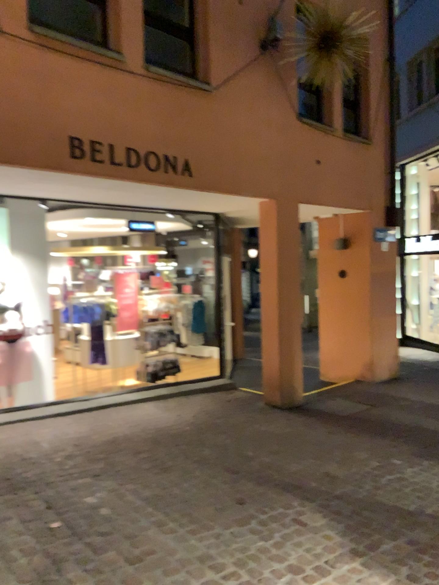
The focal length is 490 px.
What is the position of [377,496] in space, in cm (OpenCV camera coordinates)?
(116, 154, 359)

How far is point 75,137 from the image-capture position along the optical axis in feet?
13.1

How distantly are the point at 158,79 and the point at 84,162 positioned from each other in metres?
1.20

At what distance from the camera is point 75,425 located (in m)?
4.91

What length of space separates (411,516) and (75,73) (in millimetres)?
4160

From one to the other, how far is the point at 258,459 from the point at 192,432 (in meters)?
0.90

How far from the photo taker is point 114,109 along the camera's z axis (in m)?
4.27

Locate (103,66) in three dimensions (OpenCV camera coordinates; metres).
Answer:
(-0.99, -1.88, 4.19)

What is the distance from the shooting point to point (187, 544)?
2.79 metres

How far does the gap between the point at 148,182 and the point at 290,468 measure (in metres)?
2.80

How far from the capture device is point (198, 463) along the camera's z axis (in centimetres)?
402

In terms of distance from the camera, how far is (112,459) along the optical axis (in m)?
4.02

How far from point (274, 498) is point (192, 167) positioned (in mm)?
3107

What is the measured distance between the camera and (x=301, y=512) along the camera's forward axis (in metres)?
3.26

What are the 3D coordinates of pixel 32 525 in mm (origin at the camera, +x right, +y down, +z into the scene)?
(-1103, 1416, 2902)

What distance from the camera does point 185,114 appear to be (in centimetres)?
488

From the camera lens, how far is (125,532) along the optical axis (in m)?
2.87
